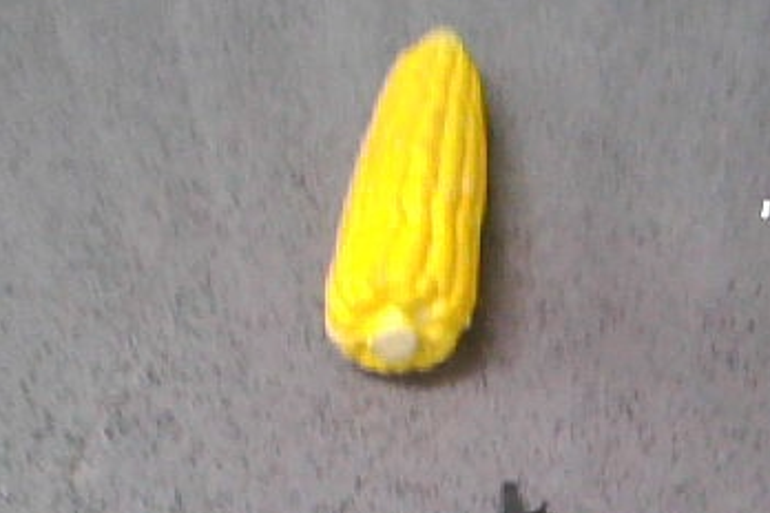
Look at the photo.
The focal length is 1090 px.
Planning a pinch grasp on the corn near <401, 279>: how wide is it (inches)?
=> 1.8 inches.
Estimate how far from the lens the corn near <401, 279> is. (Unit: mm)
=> 331 millimeters.
